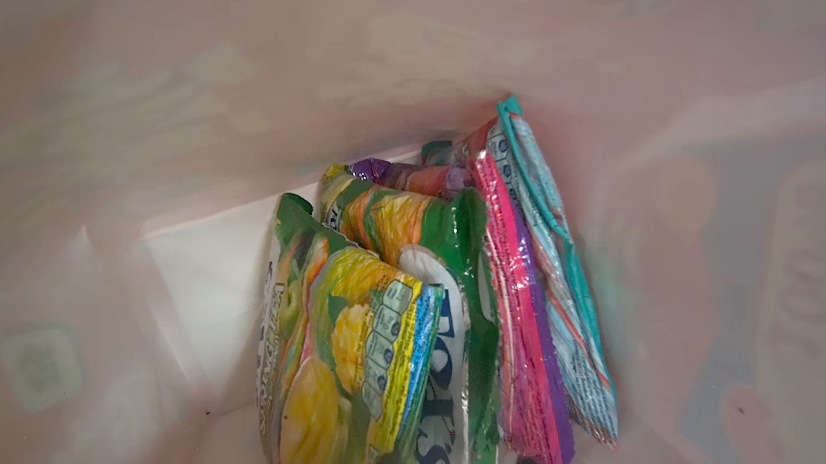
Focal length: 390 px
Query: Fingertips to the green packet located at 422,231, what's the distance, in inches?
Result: 2.7
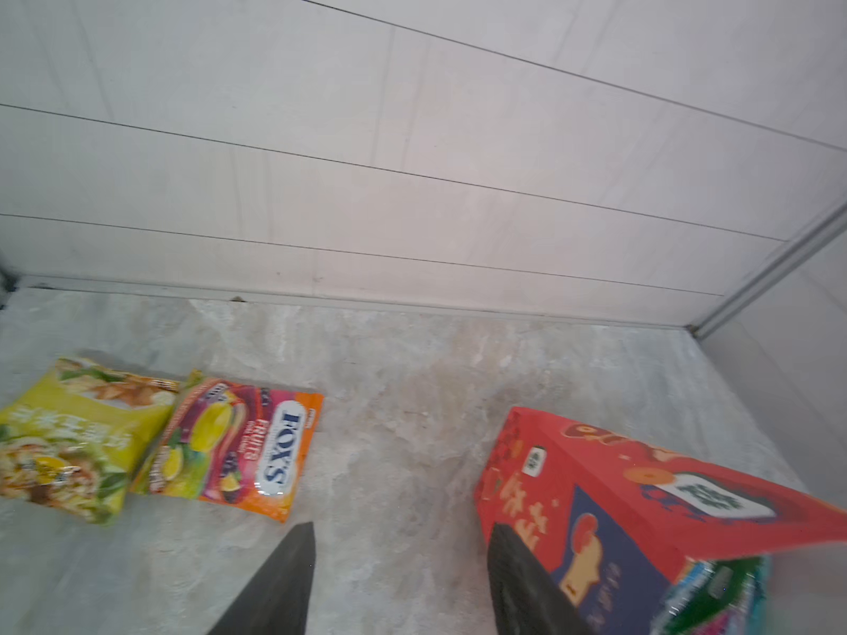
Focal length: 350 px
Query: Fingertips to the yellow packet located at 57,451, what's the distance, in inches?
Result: 14.9
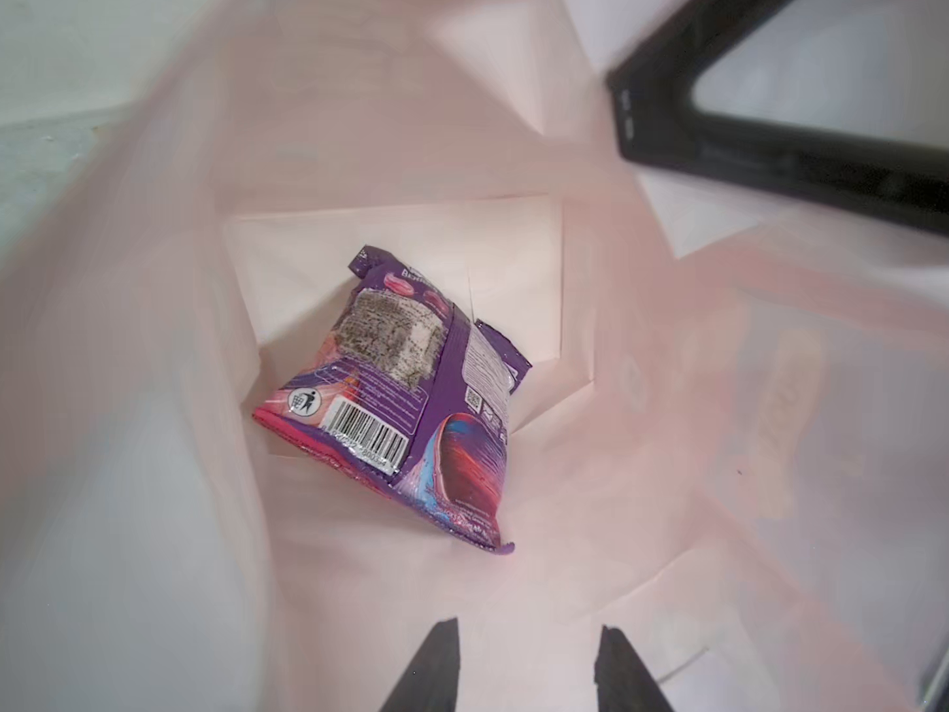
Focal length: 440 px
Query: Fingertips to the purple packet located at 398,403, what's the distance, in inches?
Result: 6.1
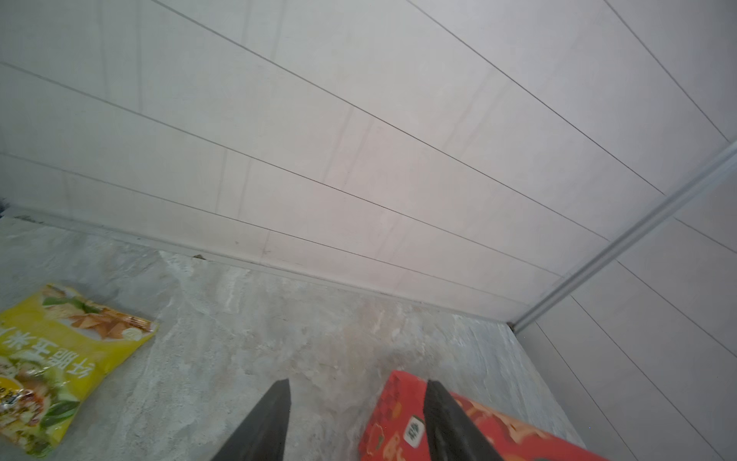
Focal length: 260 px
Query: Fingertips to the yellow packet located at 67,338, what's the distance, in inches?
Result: 13.3
